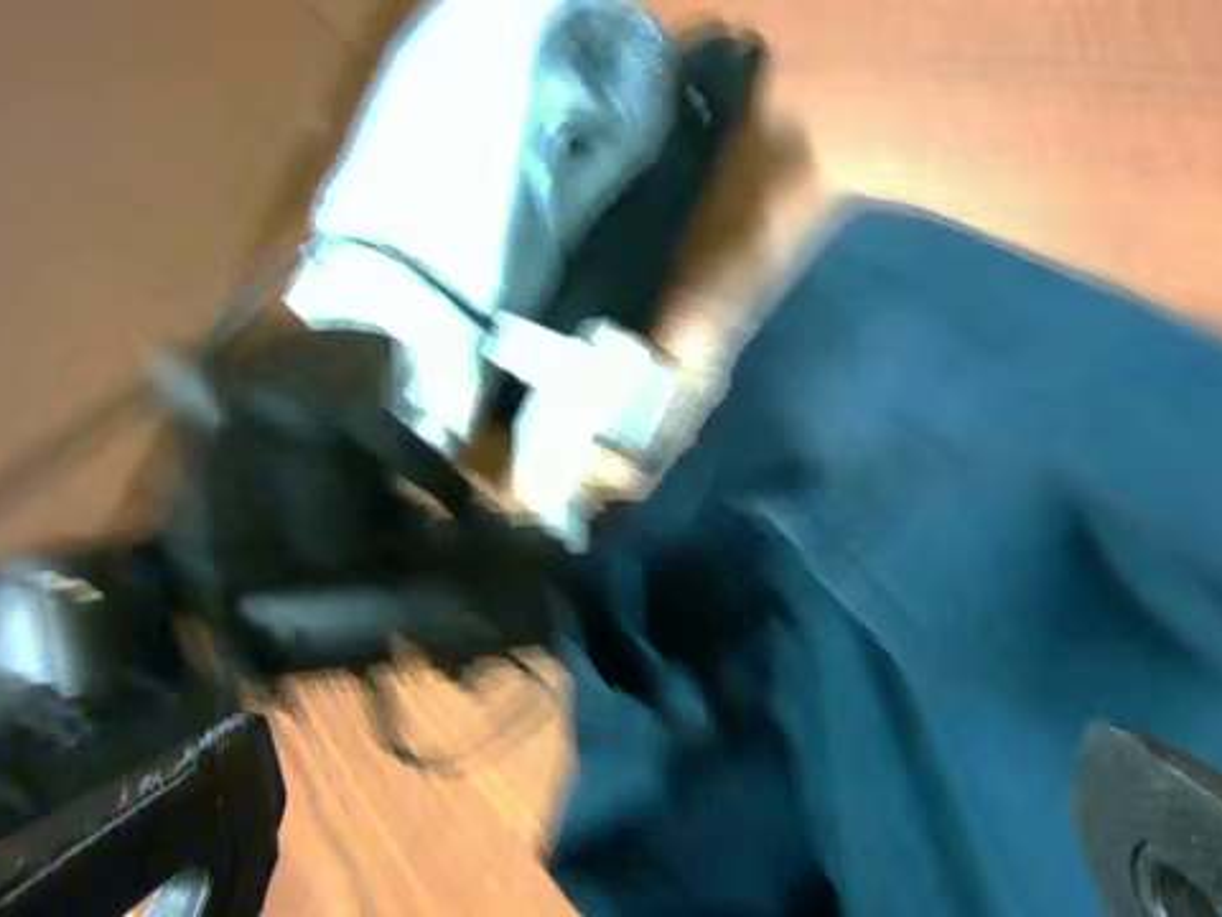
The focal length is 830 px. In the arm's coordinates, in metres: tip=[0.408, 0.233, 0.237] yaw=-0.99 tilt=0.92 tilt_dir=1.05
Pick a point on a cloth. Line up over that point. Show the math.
Cloth: pixel (1022, 520)
Going straight down, the gripper lands at: (1045, 765)
Gap right in the image: about 0.004 m
Gap up in the image: about 0.085 m
Image right, in the arm's axes = (cos(yaw), sin(yaw)) = (cos(-0.99), sin(-0.99)) = (0.549, -0.836)
Image up, in the arm's axes = (-sin(yaw), cos(yaw)) = (0.836, 0.549)
Move = gap right * image right + gap up * image up = 0.004 * (0.549, -0.836) + 0.085 * (0.836, 0.549) = (0.073, 0.043) m
New position = tip + move = (0.408, 0.233) + (0.073, 0.043) = (0.481, 0.276) m
Distance to move = sqrt(0.073^2 + 0.043^2) = 0.085 m
Lined up before moving (within 0.02 m)? 0.085 >= 0.02, so no
